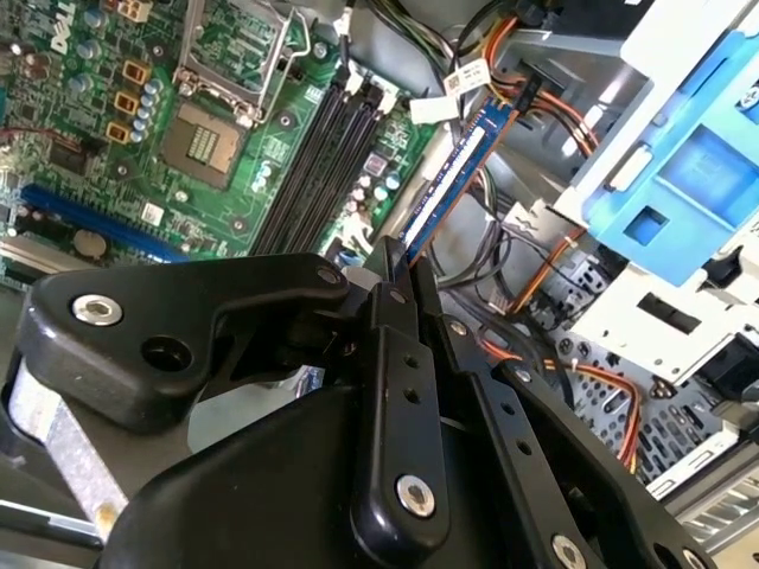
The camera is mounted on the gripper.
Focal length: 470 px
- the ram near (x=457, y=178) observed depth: 14.9 cm.
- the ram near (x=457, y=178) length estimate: 5.3 cm.
